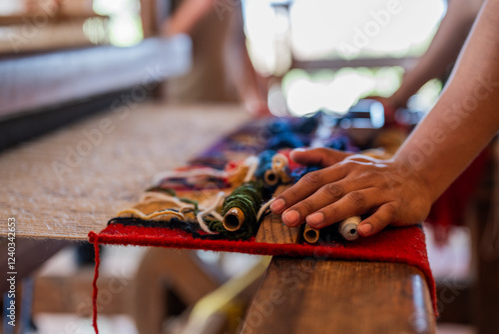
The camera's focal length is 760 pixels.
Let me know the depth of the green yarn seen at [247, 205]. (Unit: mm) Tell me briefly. 803 millimetres from the camera.
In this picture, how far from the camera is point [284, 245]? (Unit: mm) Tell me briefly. Somewhere near 751 millimetres.
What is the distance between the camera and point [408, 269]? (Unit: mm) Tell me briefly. About 725 millimetres.
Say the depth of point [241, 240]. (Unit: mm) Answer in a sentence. It's about 778 millimetres away.
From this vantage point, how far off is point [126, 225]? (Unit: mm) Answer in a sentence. It's roughly 833 millimetres from the lens.
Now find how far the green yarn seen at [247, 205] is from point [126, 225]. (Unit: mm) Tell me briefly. 138 millimetres or so.
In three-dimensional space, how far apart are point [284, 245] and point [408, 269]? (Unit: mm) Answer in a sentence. They're about 122 millimetres apart.
